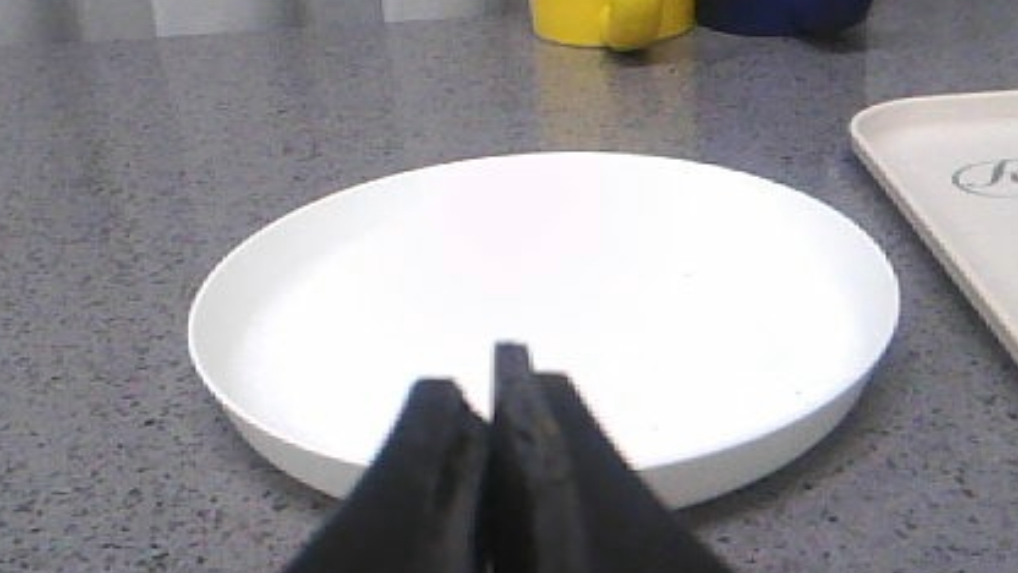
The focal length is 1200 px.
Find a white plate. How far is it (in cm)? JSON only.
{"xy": [544, 273], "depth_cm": 37.0}
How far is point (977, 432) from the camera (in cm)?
27.6
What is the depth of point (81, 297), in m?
0.38
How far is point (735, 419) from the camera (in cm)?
28.4
